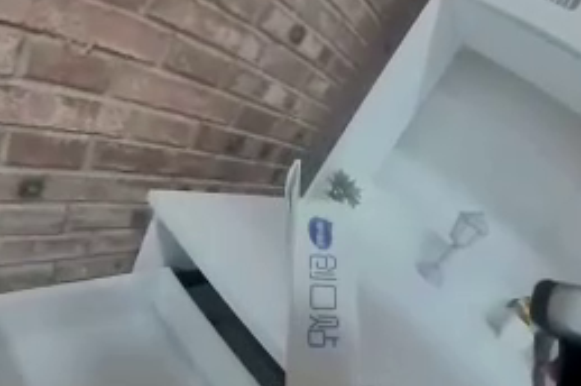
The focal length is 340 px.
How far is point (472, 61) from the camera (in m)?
0.76
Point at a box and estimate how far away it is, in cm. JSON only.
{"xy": [319, 328], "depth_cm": 10.4}
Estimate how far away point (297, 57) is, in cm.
61.2
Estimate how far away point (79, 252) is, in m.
0.53
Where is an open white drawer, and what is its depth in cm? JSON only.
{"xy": [72, 342], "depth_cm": 37.9}
